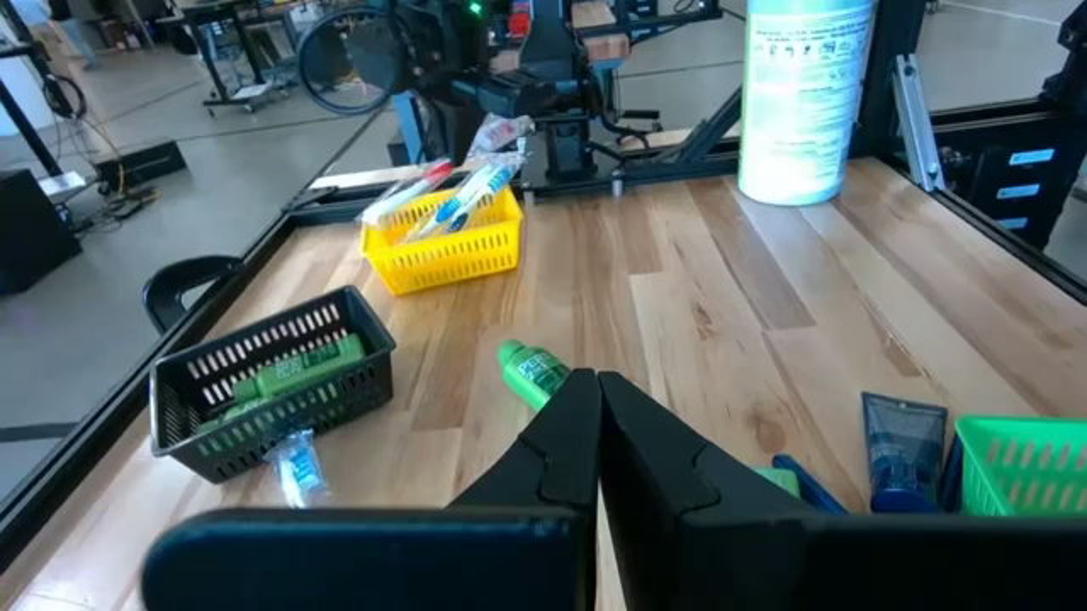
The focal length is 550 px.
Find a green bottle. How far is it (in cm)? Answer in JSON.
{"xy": [534, 372], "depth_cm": 38.2}
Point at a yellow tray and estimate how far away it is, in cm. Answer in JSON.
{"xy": [450, 257], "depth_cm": 52.1}
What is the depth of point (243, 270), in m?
0.600
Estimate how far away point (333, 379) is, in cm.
37.2
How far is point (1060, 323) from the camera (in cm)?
38.2
